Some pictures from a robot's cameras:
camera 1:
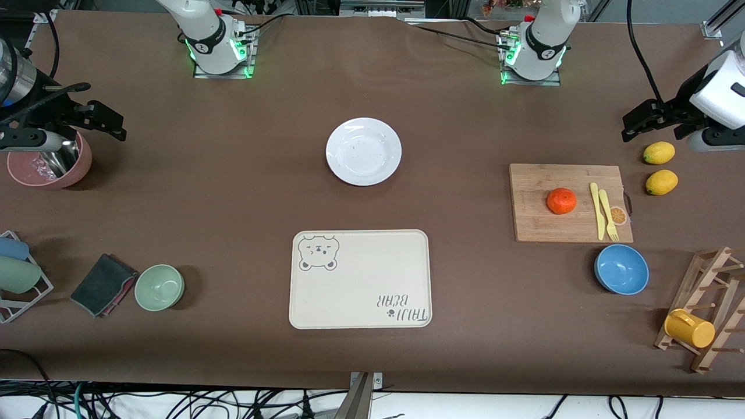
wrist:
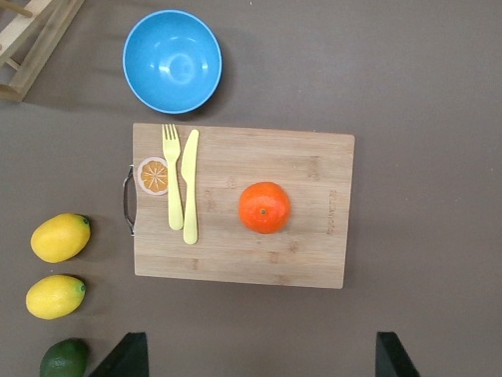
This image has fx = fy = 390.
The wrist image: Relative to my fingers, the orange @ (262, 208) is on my left.
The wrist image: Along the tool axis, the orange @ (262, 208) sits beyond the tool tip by 36 centimeters.
